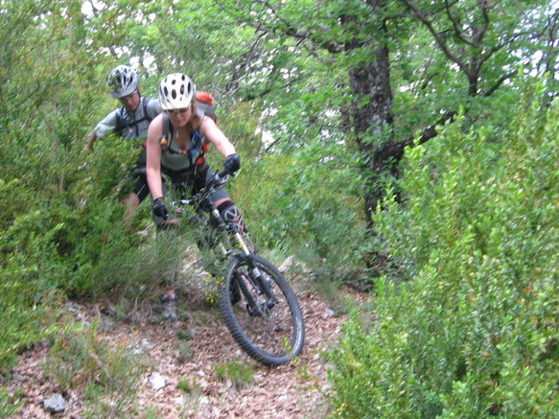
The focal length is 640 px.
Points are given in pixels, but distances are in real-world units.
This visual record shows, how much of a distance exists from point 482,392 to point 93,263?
3.40 m

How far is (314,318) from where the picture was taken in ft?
21.1

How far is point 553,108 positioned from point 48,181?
343 cm

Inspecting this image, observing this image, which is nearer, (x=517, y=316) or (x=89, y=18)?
(x=517, y=316)

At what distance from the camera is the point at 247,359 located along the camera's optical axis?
5183 millimetres

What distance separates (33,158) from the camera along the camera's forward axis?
4352mm

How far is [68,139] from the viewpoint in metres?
5.08

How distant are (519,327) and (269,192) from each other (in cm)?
609

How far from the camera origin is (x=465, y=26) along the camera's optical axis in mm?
7753

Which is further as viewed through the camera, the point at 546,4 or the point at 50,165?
the point at 546,4

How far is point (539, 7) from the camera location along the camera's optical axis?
6.64 metres

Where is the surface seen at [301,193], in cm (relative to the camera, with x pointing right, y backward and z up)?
(25, -740, 19)

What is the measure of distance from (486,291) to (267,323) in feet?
9.99

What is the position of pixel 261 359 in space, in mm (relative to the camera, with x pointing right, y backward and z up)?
(-142, -4952, -1158)

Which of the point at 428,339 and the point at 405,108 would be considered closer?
the point at 428,339

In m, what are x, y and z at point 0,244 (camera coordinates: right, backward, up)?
(-1.43, -3.23, -0.18)

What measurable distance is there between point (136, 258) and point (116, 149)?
3.04ft

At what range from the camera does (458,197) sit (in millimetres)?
3151

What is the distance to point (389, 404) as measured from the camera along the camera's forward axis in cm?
265

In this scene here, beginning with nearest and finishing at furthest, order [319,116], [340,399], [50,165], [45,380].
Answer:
[340,399] < [45,380] < [50,165] < [319,116]

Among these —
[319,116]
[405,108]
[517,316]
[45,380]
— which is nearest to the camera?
[517,316]

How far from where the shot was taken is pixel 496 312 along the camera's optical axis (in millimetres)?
2634

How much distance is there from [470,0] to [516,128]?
3.63 meters
